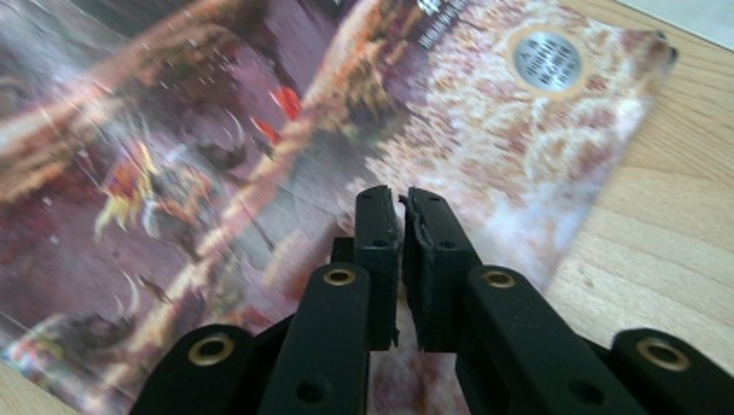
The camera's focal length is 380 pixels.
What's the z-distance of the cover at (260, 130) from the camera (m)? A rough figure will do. 0.14
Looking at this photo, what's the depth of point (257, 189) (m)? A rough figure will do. 0.13
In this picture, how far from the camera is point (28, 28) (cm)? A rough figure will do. 16
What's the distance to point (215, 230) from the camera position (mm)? 121
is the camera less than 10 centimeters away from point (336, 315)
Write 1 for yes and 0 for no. 1
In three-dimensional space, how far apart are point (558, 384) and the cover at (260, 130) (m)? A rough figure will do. 0.12
